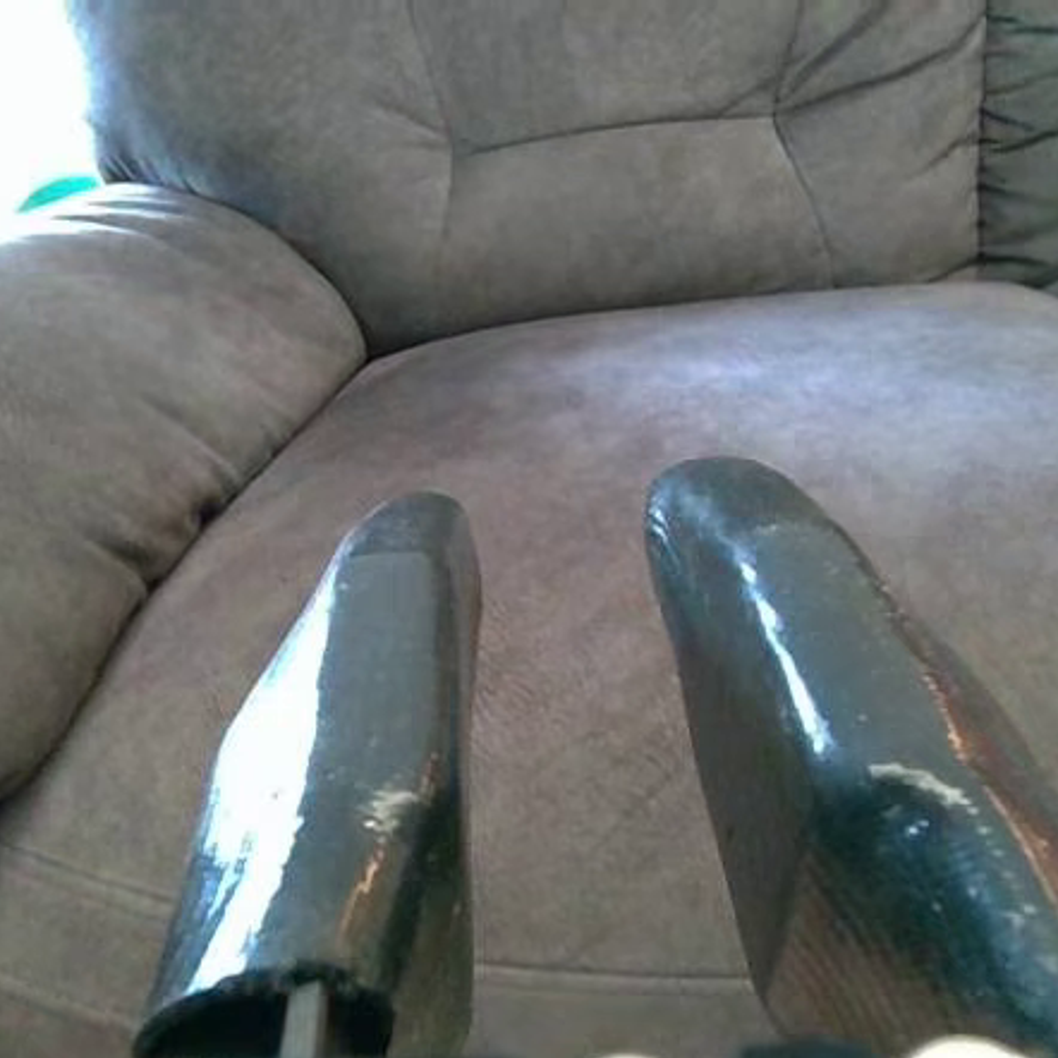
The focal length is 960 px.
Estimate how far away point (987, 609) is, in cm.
30.5
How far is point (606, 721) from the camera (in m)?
0.302
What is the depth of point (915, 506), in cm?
34.2
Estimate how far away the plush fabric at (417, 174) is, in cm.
69.8
